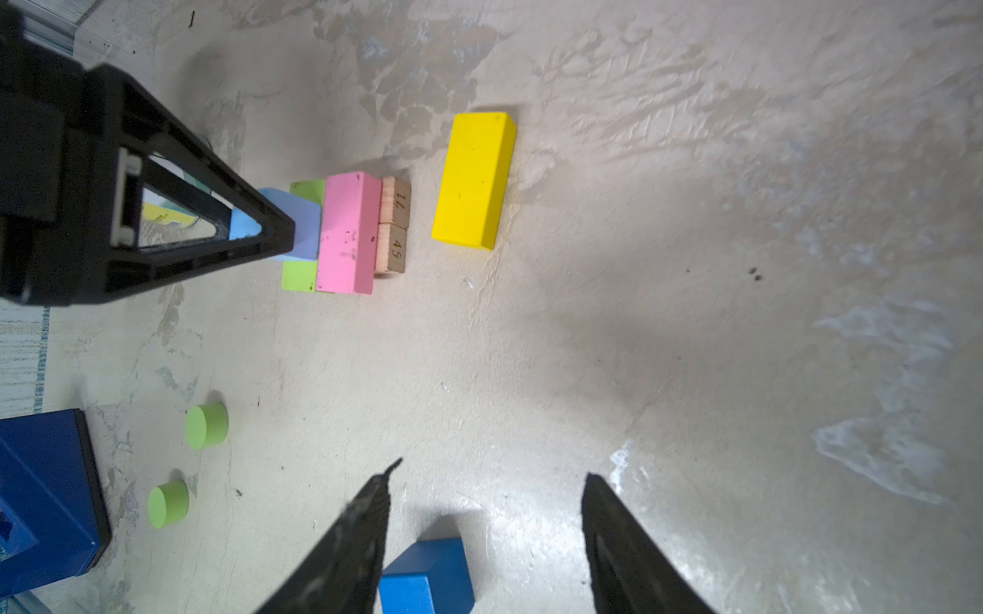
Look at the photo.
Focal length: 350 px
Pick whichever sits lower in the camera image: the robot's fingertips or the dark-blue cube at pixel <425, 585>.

the dark-blue cube at pixel <425, 585>

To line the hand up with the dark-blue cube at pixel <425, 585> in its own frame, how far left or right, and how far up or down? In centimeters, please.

left: 2.5 centimeters, down: 8.2 centimeters

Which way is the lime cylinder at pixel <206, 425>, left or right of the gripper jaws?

left

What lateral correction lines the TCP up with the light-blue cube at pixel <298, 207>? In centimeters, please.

left: 9.6 centimeters

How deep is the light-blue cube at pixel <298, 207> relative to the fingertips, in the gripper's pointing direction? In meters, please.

~0.123 meters

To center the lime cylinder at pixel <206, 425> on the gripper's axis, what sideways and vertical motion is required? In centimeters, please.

left: 20.4 centimeters, down: 10.3 centimeters

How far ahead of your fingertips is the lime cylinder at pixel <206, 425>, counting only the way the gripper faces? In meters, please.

~0.130 meters

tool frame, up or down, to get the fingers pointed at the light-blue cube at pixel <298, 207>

up

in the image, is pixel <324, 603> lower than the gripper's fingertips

yes

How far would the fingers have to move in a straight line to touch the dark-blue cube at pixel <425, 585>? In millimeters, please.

~88 millimeters

